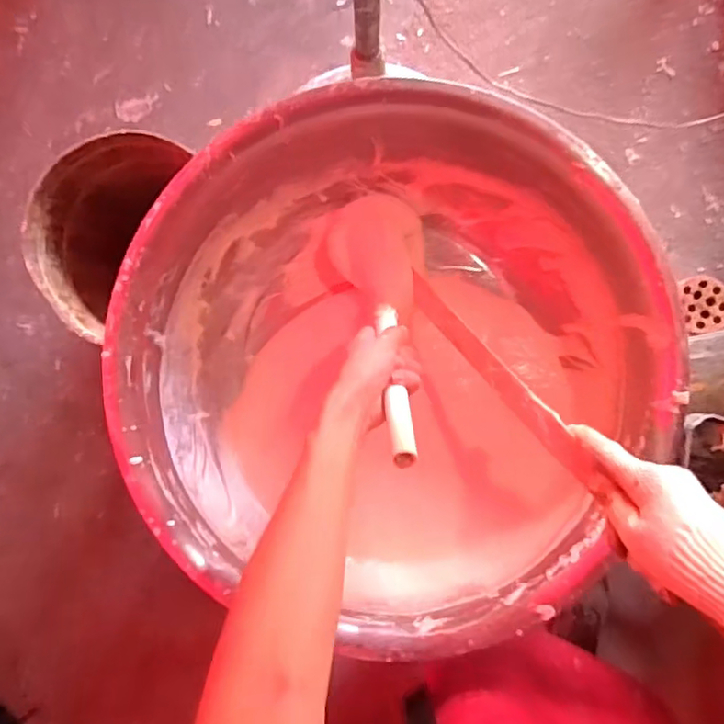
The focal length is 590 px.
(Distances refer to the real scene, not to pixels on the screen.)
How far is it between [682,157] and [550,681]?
1.051 metres

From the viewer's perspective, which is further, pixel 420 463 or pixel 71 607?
pixel 71 607

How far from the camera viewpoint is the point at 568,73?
1247 mm

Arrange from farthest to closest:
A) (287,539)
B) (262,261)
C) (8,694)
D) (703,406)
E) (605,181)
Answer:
(8,694) > (262,261) > (703,406) > (605,181) > (287,539)

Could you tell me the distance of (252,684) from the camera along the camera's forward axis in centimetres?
32.1

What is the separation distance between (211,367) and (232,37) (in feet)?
3.071

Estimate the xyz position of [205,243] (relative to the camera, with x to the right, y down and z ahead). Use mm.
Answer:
(-162, -123, 610)

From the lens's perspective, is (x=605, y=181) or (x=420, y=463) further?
(x=420, y=463)

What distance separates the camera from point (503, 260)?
0.671 metres

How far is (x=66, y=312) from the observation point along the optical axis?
0.831 metres

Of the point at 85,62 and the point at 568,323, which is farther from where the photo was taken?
the point at 85,62

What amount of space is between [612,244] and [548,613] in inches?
13.46

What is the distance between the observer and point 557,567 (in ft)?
1.811

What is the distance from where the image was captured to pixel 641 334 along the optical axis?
1.784ft

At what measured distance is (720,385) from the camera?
1.929 feet

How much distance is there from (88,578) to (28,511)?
19.4 centimetres

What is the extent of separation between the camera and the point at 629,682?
0.684 m

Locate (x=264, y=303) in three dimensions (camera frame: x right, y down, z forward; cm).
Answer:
(-11.5, -6.8, 69.3)

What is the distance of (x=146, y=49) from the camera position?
128.5 cm

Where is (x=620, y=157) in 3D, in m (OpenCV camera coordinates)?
(0.546, -0.431, 1.246)

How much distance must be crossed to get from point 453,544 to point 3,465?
3.439 ft

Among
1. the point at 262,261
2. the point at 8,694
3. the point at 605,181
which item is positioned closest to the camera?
the point at 605,181

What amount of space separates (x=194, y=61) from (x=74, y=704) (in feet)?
4.462
